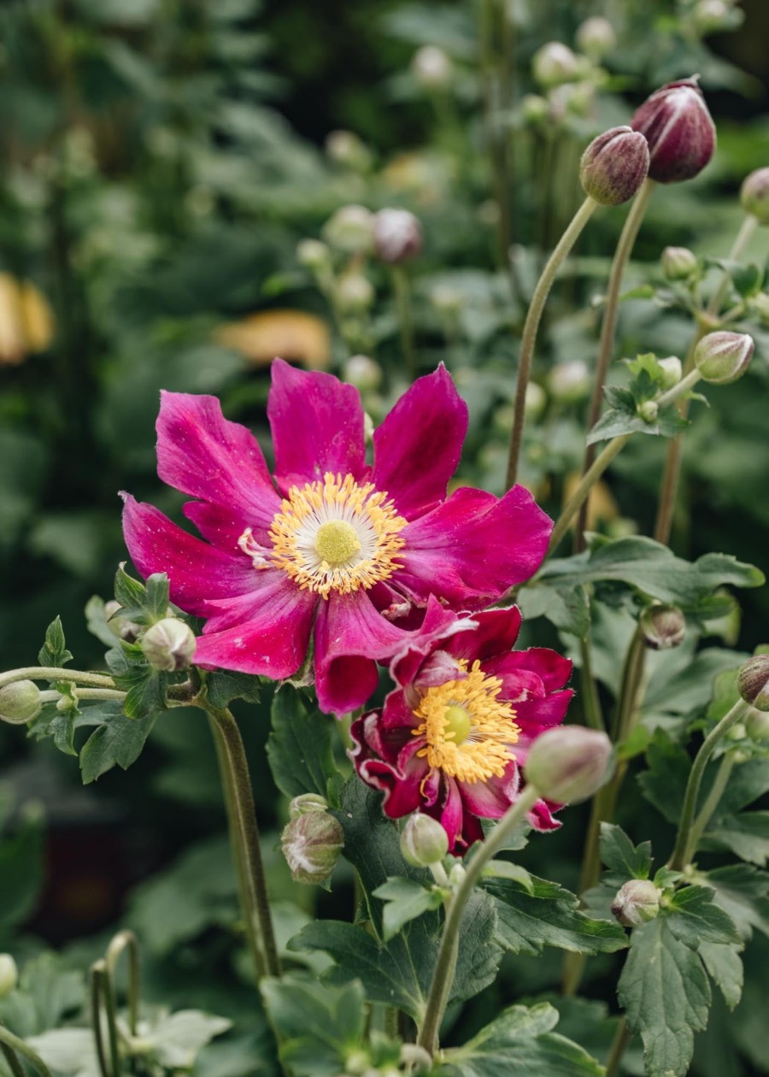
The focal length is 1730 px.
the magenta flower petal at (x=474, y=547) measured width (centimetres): 2
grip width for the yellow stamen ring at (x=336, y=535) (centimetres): 2
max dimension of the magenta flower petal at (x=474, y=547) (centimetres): 3
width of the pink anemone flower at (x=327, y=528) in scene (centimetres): 7
